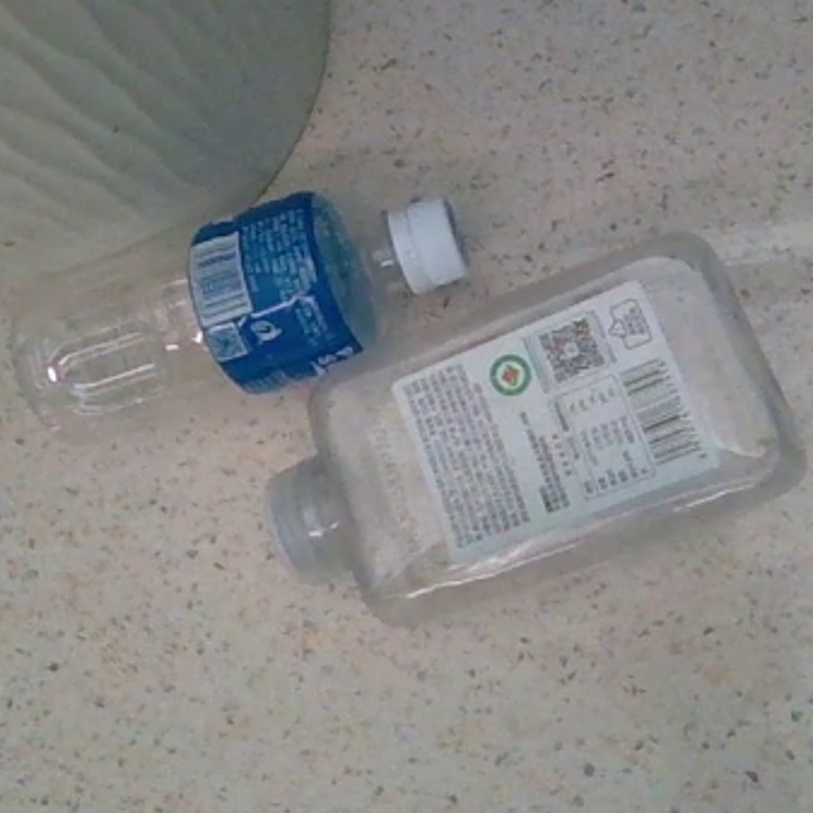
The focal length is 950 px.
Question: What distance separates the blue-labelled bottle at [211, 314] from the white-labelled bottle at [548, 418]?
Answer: 11.5 cm or so.

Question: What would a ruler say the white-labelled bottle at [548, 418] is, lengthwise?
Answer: I make the white-labelled bottle at [548, 418] about 16.0 cm.

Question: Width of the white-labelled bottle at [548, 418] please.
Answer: I'd put it at 8.1 cm.

